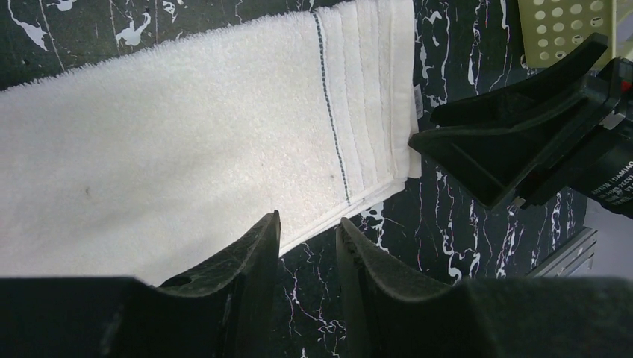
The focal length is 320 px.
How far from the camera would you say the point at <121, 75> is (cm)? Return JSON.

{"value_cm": 17.1}

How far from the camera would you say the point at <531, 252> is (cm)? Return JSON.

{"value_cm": 51.3}

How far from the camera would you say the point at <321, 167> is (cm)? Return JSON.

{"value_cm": 25.0}

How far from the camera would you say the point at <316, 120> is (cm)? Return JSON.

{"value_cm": 24.1}

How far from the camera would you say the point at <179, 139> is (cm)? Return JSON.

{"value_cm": 19.1}

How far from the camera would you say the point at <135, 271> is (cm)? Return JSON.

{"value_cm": 19.6}

